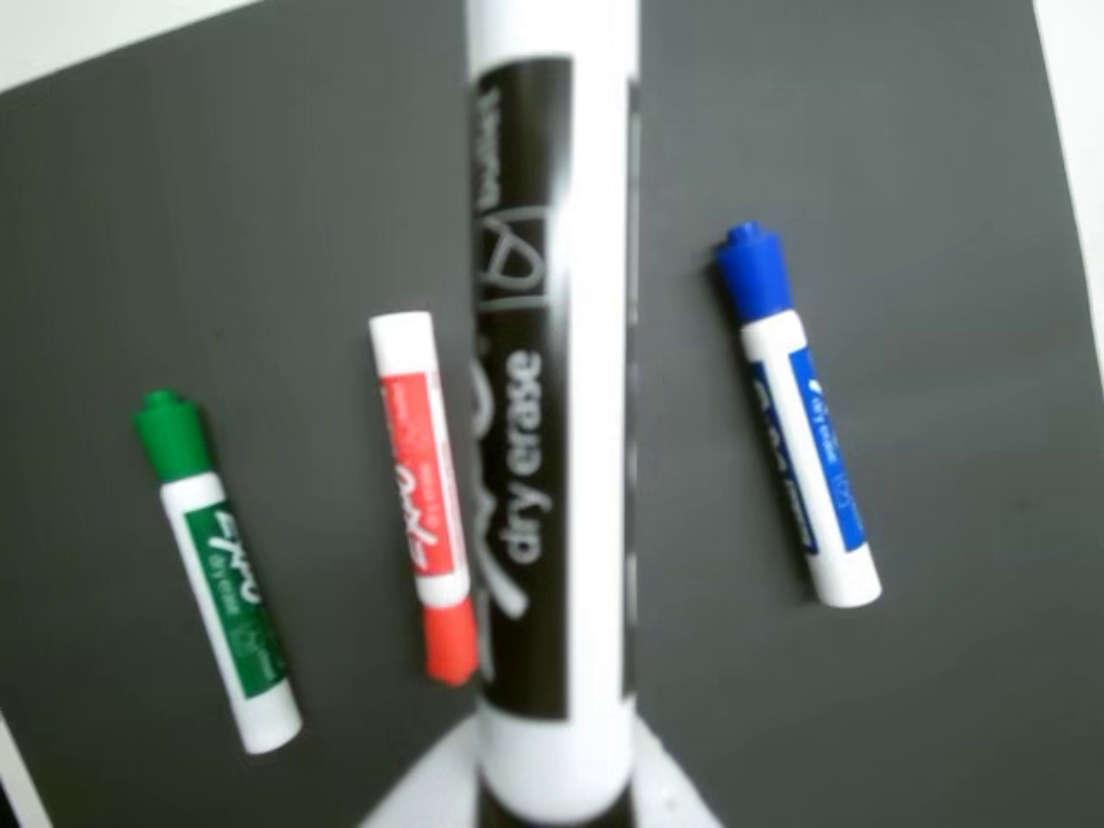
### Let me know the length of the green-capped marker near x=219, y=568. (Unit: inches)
About 4.9 in

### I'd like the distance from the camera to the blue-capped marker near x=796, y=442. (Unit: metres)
About 0.179 m

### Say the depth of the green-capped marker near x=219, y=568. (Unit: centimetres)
About 19.5 cm

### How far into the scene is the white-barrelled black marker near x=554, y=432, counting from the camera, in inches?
About 2.4 in

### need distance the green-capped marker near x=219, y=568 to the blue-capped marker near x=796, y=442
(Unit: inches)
About 7.3 in

